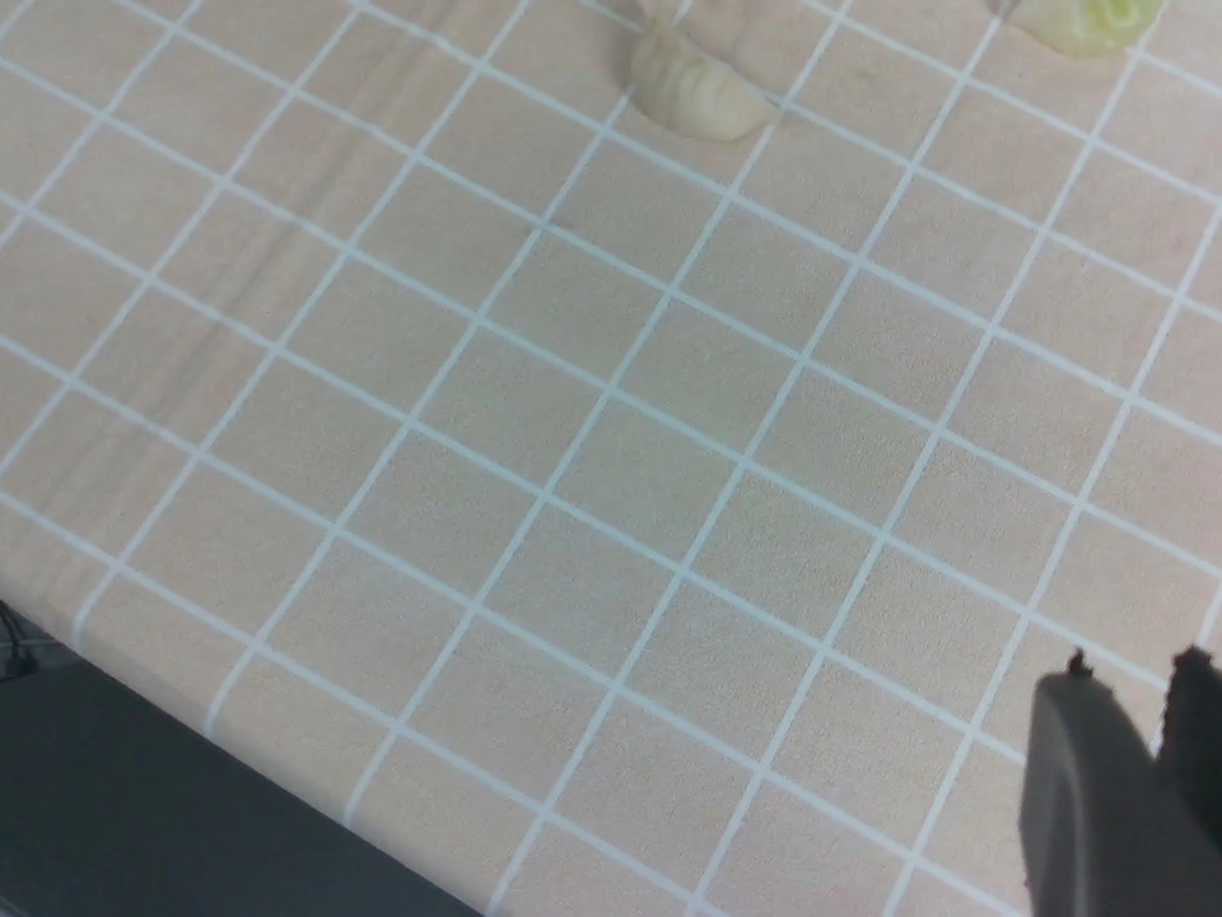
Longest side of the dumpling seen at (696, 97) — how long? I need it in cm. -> About 5.0 cm.
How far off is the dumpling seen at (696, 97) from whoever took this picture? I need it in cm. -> Somewhere near 38.6 cm.
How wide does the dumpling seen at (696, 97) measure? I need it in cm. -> Around 3.0 cm across.
